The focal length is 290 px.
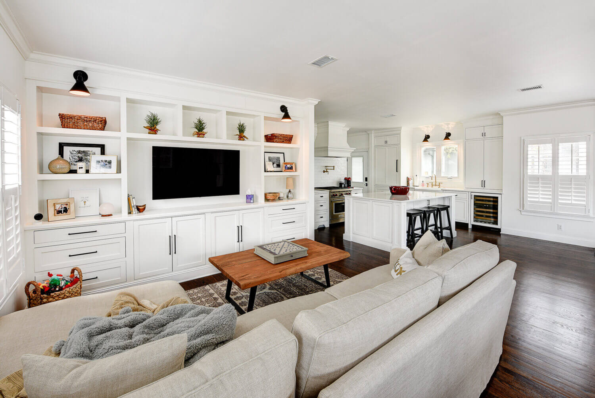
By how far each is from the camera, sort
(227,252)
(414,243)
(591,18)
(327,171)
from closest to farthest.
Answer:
(591,18) → (227,252) → (414,243) → (327,171)

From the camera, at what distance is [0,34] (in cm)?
207

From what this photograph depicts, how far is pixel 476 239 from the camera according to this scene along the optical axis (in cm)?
546

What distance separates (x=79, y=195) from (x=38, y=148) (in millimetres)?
597

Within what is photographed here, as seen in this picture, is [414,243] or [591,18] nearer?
[591,18]

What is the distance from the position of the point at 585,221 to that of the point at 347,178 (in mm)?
4725

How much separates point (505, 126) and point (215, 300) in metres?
6.29

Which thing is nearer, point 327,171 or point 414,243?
point 414,243

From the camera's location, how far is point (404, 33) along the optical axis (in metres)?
2.46

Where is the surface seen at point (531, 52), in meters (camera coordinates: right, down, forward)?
(2.32, -1.45, 2.86)

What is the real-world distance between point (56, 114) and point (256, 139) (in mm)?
2366

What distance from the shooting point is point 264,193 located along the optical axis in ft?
14.6

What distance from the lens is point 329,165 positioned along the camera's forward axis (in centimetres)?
769

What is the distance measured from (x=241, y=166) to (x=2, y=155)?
2.78m

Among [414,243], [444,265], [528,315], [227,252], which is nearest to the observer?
[444,265]

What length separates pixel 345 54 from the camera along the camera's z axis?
289 centimetres

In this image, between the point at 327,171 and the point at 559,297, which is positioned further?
the point at 327,171

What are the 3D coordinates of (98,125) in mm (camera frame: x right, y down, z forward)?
(-2169, -801, 3141)

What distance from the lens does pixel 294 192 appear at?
197 inches

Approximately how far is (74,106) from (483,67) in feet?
15.2

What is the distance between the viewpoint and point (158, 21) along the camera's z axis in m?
2.25

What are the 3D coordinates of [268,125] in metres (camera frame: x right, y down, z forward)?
(-0.48, -1.24, 4.86)

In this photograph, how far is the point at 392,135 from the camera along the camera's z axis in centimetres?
805
